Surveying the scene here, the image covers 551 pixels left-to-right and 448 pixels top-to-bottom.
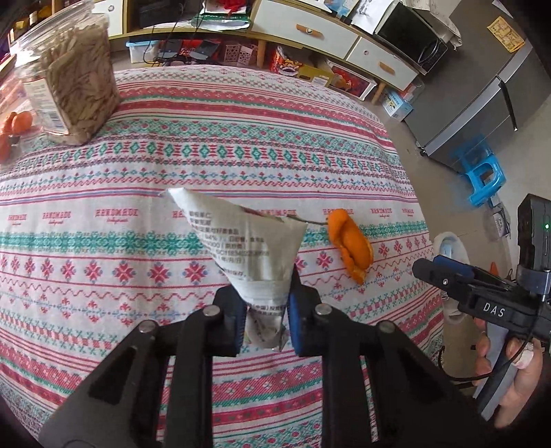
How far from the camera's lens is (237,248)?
0.271ft

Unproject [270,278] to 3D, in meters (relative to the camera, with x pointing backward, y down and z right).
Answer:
(-0.088, 0.026, 0.002)

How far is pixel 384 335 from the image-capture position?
0.060 meters

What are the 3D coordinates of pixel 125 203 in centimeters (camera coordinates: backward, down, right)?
(-14.7, -1.1, -11.6)

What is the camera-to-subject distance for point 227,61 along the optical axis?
81.1 centimetres

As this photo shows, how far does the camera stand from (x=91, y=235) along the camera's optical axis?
127mm

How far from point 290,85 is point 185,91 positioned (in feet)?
0.538

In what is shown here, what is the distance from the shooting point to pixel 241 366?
130mm

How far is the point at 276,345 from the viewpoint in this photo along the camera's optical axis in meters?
0.097

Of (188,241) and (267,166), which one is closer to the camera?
(188,241)

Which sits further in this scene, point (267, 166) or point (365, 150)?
point (365, 150)

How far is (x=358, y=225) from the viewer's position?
8.47 inches

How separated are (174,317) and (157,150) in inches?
5.85

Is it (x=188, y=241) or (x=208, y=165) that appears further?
(x=208, y=165)

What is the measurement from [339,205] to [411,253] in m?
0.127

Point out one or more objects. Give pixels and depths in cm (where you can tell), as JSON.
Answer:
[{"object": "patterned tablecloth", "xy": [172, 165], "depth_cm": 17.8}, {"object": "blue stool", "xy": [486, 179]}, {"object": "white printed snack wrapper", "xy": [248, 248], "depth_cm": 8.4}, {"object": "orange peel", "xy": [351, 246], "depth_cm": 18.5}]

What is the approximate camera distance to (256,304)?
0.088m

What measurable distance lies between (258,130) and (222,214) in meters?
0.174
